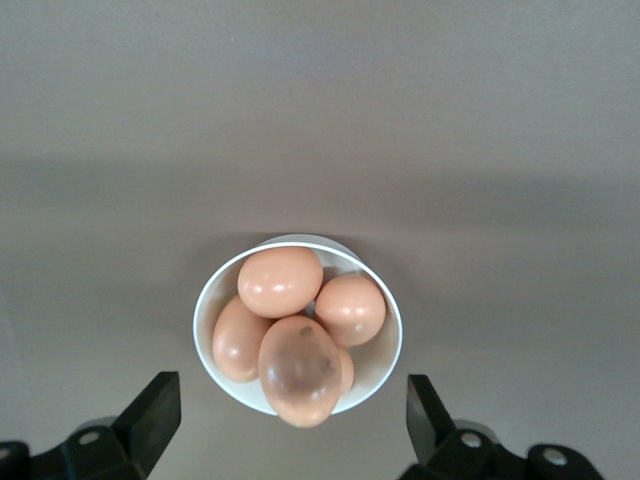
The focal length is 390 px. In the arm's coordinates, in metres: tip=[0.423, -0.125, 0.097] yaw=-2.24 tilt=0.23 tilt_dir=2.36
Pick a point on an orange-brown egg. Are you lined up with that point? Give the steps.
Orange-brown egg: pixel (278, 279)
Where the gripper would land: (301, 336)
Offset right in the image ≈ -0.013 m
Offset up in the image ≈ 0.023 m
Image right, in the arm's axes = (cos(yaw), sin(yaw)) = (cos(-2.24), sin(-2.24)) = (-0.620, -0.784)
Image up, in the arm's axes = (-sin(yaw), cos(yaw)) = (0.784, -0.620)
Move = offset right × image right + offset up × image up = -0.013 × (-0.620, -0.784) + 0.023 × (0.784, -0.620) = (0.026, -0.004) m
Target = tip + move = (0.423, -0.125) + (0.026, -0.004) = (0.449, -0.129) m
Length of the move = √(0.026² + (-0.004)²) = 0.026 m
Lined up (within 0.02 m)? 0.026 ≥ 0.02, so no
